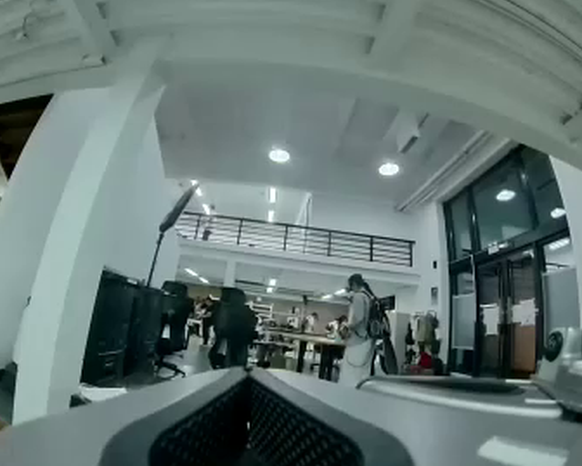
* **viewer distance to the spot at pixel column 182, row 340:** 2.66 metres.
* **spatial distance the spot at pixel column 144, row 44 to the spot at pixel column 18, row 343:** 2.23 metres.
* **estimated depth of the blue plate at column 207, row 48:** Not in this picture.
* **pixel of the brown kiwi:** Not found.
